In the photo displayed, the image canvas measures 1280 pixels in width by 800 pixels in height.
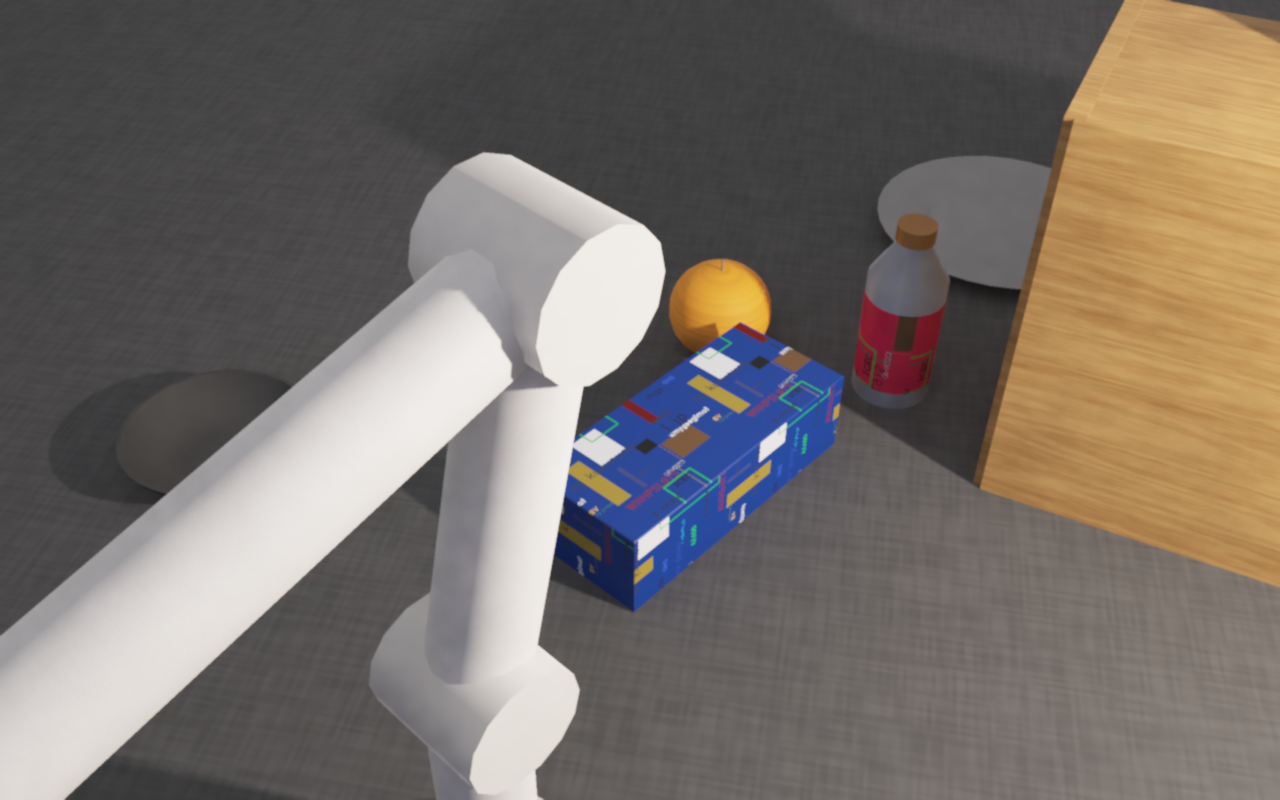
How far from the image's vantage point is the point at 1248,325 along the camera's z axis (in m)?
0.783

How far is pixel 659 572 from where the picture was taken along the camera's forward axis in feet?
2.831

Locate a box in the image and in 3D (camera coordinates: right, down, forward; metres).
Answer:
[691, 460], at (0.035, 0.041, 0.876)

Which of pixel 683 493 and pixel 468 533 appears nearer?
pixel 468 533

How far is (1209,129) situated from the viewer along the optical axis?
2.468 ft

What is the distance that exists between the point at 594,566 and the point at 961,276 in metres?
0.470

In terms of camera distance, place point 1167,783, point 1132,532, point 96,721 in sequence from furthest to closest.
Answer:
1. point 1132,532
2. point 1167,783
3. point 96,721

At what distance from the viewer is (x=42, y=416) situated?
39.65 inches

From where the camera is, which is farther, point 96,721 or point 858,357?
point 858,357

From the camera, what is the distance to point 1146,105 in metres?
0.774

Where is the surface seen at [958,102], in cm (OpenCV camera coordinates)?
(35.4, -33.1, 142.2)

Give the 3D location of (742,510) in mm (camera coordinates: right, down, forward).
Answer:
(74, 79, 919)

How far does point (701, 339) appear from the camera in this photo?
1030 mm

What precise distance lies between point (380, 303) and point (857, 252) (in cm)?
44.0

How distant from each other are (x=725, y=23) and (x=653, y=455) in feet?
2.824

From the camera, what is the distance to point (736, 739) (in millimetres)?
786

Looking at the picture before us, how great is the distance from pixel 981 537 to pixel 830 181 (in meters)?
0.493

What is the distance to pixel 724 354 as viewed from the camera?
965 mm
